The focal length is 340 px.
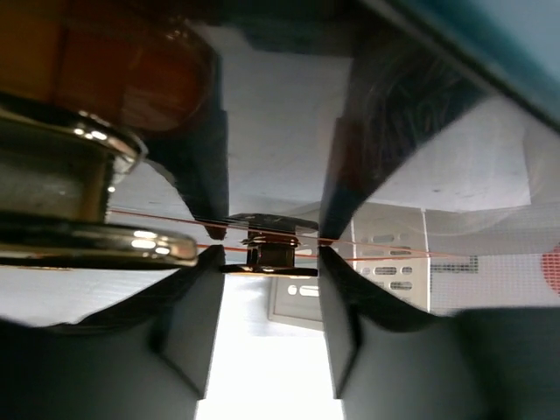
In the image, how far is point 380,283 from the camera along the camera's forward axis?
0.29 metres

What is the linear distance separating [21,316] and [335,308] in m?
0.18

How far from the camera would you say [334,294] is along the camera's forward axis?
0.312 feet

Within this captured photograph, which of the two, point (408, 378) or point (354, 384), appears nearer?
point (408, 378)

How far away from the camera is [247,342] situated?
261mm

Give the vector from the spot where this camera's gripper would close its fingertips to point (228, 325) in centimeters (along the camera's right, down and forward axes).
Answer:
(-3.4, 6.6, 10.5)

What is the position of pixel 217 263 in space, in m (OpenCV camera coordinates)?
(-0.025, 0.019, 0.131)

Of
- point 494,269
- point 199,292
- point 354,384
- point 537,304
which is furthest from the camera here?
point 494,269

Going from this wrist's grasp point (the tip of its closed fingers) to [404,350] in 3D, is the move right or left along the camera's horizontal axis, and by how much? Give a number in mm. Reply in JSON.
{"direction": "right", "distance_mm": 23}

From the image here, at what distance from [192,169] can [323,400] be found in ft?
0.92

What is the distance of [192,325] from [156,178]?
0.136 ft

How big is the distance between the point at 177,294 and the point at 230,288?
17.4 cm

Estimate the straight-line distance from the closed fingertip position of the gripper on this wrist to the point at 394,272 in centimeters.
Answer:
17.0

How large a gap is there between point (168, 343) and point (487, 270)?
10.49 inches

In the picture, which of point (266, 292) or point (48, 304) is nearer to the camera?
point (48, 304)

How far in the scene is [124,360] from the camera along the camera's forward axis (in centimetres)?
5.6

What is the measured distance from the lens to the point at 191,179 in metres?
0.08

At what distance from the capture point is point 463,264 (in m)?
0.28

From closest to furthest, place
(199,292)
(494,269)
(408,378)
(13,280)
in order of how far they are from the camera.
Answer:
1. (408,378)
2. (199,292)
3. (13,280)
4. (494,269)

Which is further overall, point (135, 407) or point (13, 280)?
point (13, 280)

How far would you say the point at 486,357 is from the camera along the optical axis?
3.1 cm

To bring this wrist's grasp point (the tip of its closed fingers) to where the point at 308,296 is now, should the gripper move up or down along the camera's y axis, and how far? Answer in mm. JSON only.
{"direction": "down", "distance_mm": 41}

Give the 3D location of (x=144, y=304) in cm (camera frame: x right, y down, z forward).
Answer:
(-3.4, 2.2, 8.4)

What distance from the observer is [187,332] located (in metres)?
0.09

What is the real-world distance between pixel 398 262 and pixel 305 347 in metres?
0.11

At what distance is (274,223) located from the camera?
0.12m

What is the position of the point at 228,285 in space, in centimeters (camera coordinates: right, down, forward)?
(-4.1, 5.3, 25.9)
